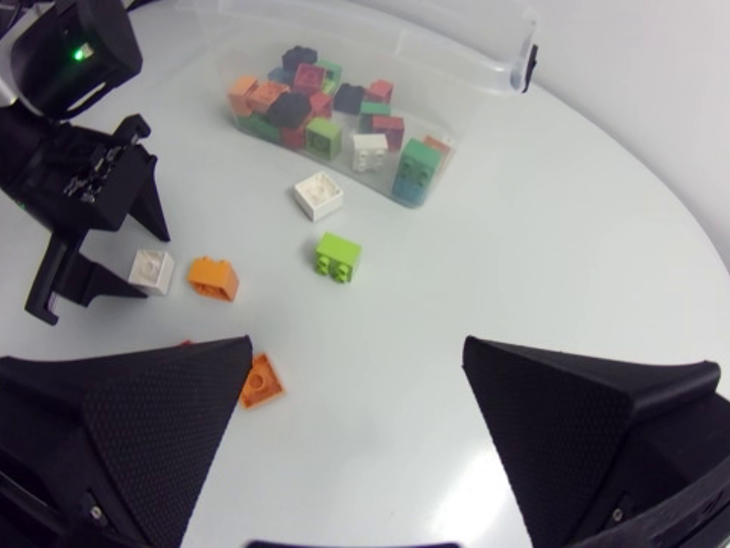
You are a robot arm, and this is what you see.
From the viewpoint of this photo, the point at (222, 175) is 31.9 cm away.
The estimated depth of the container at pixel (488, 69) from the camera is 15.2 cm.
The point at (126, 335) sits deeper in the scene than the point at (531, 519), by 18.3 cm.
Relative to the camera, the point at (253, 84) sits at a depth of 26.7 cm.
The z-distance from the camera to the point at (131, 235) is 28.1 cm.
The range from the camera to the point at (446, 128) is 21.6 cm.
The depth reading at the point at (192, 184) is 31.1 cm.
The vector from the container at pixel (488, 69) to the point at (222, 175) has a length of 26.9 cm.
